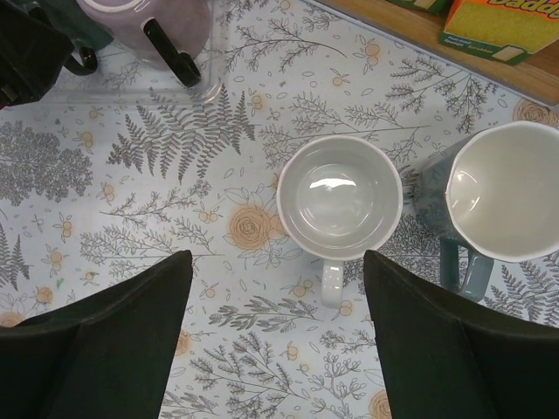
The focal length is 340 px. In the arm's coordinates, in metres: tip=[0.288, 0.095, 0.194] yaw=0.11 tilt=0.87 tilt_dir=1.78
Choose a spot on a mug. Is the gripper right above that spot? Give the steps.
Mug: at (341, 198)
Where the gripper would land: (295, 239)
Error right in the picture ≈ 0.035 m
Error up in the picture ≈ 0.031 m
Picture right, in the arm's axes = (cos(yaw), sin(yaw)) = (cos(0.11), sin(0.11)) = (0.994, 0.110)
Picture up, in the arm's axes = (-sin(yaw), cos(yaw)) = (-0.110, 0.994)
Move = error right × picture right + error up × picture up = 0.035 × (0.994, 0.110) + 0.031 × (-0.110, 0.994) = (0.031, 0.035) m
Target = tip + move = (0.288, 0.095) + (0.031, 0.035) = (0.319, 0.130) m
Distance to move = √(0.031² + 0.035²) = 0.047 m
Lined up (within 0.02 m)? 0.047 ≥ 0.02, so no
